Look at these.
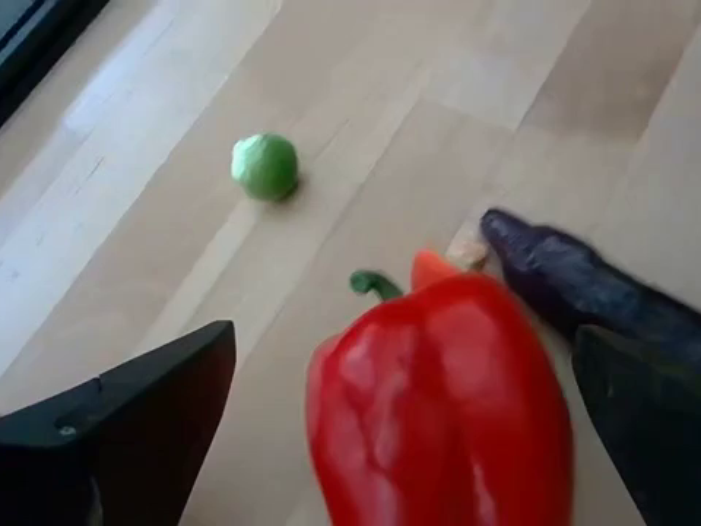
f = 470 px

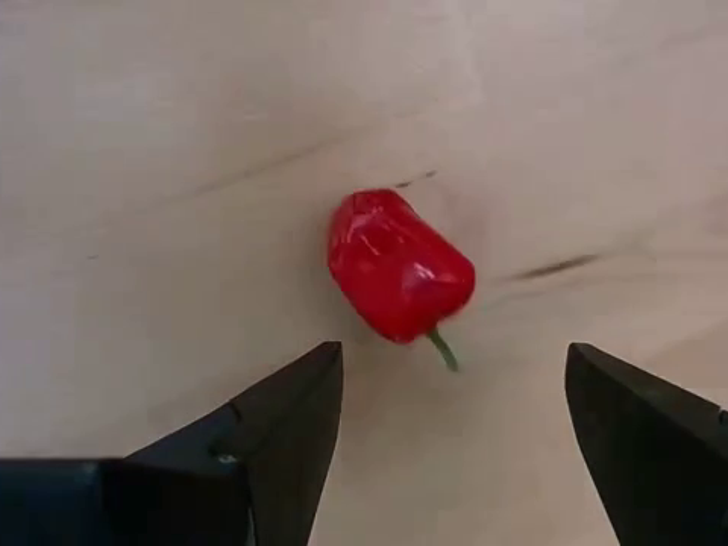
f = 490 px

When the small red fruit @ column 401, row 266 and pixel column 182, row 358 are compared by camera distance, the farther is pixel column 182, row 358.
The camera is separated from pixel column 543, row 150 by 13.2 cm.
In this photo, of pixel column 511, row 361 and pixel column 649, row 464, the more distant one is pixel column 511, row 361.
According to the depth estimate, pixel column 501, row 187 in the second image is 13.3 cm from the camera.
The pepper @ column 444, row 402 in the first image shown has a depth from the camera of 11.4 cm.
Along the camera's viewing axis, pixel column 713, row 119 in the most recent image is 13.8 cm out.
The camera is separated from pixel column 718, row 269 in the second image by 15.3 cm.
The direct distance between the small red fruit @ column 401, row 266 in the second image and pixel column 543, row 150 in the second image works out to 5.7 cm.
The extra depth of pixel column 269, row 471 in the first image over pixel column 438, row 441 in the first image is 6.8 cm.
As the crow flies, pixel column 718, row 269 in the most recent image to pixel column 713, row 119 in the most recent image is 4.9 cm.
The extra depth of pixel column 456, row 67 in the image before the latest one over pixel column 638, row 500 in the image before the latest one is 13.8 cm.
